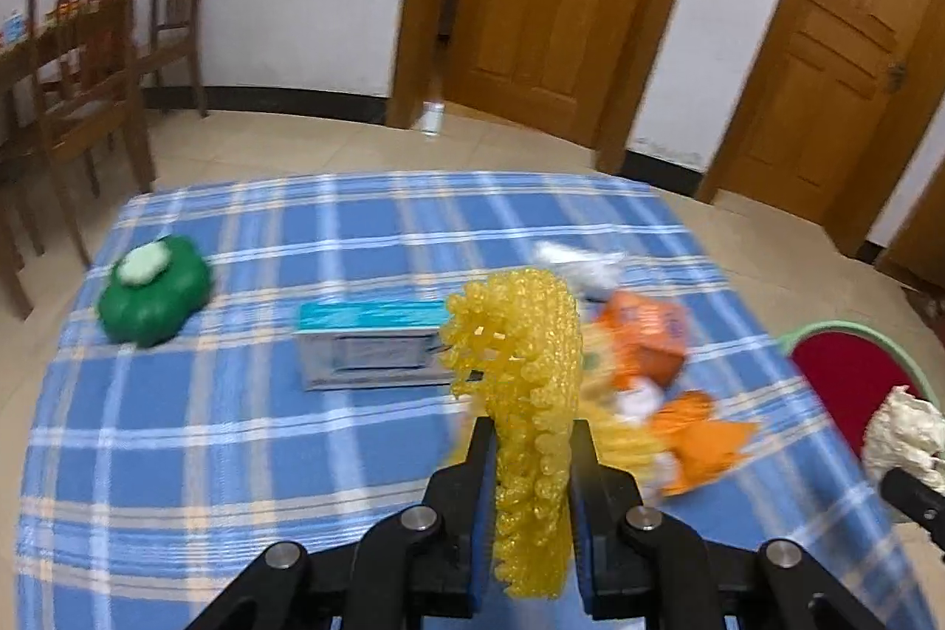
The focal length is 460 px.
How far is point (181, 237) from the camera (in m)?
0.254
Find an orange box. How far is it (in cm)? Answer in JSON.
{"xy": [647, 328], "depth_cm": 26.1}
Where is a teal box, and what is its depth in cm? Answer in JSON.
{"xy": [356, 341], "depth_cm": 21.3}
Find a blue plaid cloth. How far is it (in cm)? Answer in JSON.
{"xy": [172, 461], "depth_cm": 17.4}
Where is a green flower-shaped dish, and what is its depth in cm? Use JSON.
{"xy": [159, 281], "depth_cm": 21.9}
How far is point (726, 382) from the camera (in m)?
0.306
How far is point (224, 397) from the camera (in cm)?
21.0
